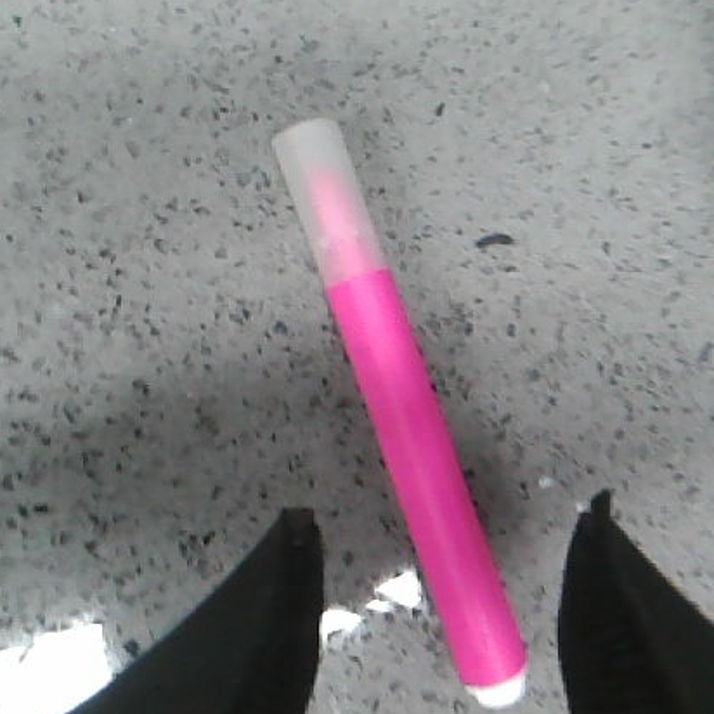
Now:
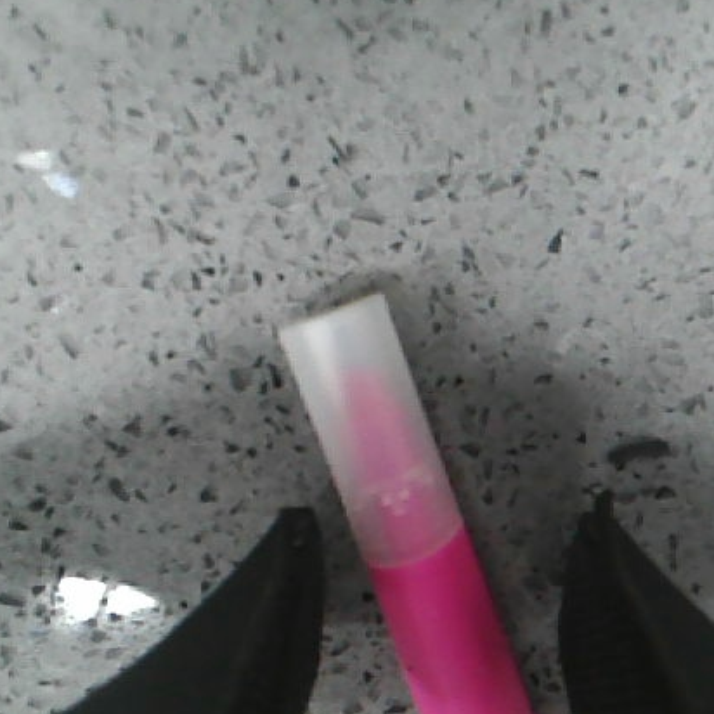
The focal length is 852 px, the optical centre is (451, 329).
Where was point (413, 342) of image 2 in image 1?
[353, 164]
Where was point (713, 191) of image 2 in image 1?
[531, 86]
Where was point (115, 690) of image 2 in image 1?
on the gripper
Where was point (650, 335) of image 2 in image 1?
[498, 170]
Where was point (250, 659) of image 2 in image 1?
on the gripper
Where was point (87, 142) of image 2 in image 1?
[150, 25]
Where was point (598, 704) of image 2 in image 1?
on the gripper
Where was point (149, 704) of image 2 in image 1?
on the gripper
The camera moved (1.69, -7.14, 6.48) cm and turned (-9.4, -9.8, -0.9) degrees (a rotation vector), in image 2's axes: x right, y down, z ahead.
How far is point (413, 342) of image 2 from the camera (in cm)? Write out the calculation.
Match in image 1: (353, 164)
Lens distortion: small
Without the rotation = (353, 164) rotated by (9.4, 9.8, 0.9) degrees = (502, 13)
Shift in y = 13 - 342 = -329 px
Pixels from centre = 13 - 329 = -316 px
Depth = (focal length × move down - pixels from centre × move ahead) / shift = (852 × (-7.14) - (-316) × 6.48) / (-329) = (-6083.28 - (-2047.68)) / (-329) = -4035.6 / (-329) = 12.3 cm
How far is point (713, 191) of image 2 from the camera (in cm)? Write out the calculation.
Match in image 1: (531, 86)
Lens distortion: small
Without the rotation = (531, 86) rotated by (9.4, 9.8, 0.9) degrees = (698, -83)
Shift in y = -83 - 191 = -274 px
Pixels from centre = -83 - 329 = -412 px
Depth = (focal length × move down - pixels from centre × move ahead) / shift = (852 × (-7.14) - (-412) × 6.48) / (-274) = (-6083.28 - (-2669.76)) / (-274) = -3413.52 / (-274) = 12.5 cm
